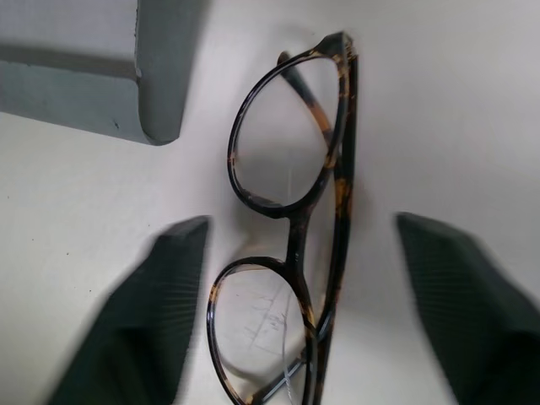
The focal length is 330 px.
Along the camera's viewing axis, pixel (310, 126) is 123 mm out.
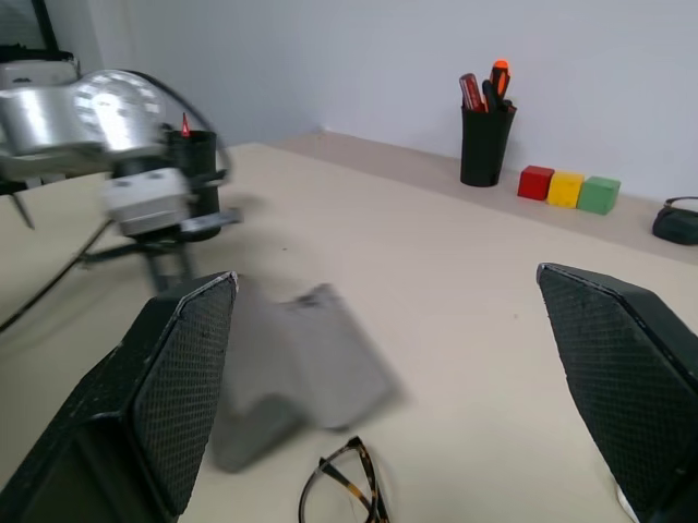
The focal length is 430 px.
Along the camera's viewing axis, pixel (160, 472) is 62 mm out.
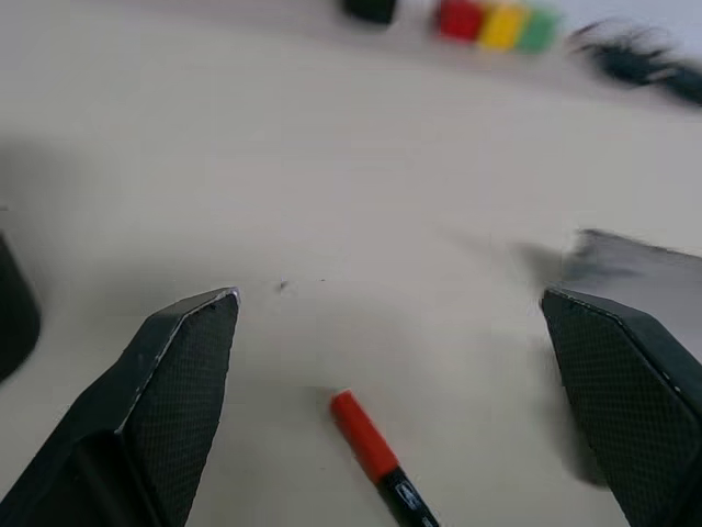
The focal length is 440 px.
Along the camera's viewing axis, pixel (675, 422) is 60 mm out.
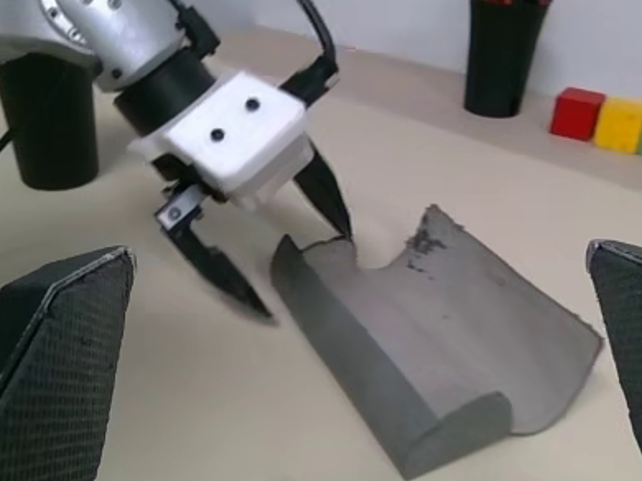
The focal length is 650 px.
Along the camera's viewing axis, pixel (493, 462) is 284 mm out.
